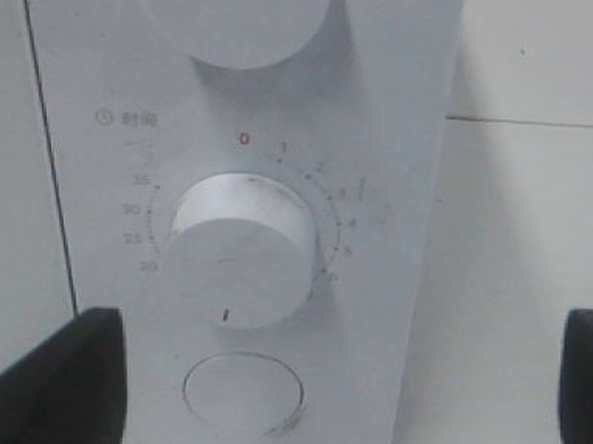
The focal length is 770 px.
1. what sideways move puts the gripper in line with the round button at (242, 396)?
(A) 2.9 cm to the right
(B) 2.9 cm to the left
B
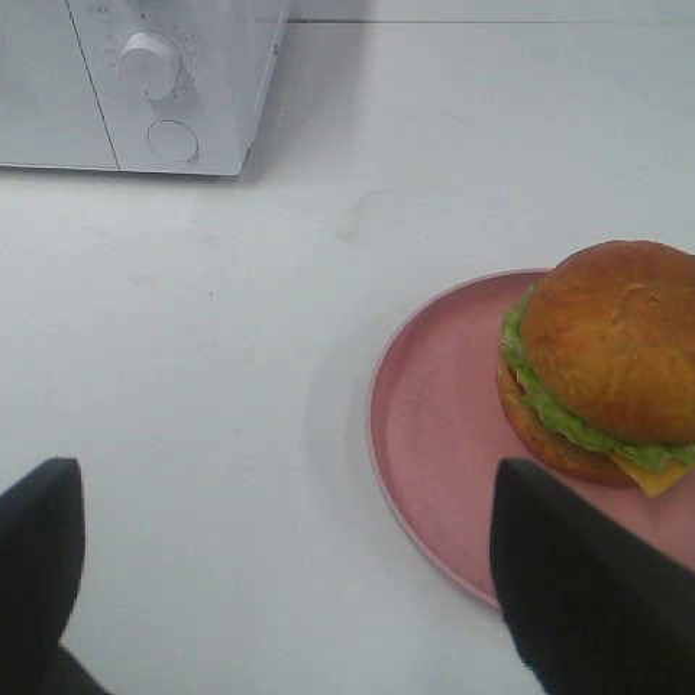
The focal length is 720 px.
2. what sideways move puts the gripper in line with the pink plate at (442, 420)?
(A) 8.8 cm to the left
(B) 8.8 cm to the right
B
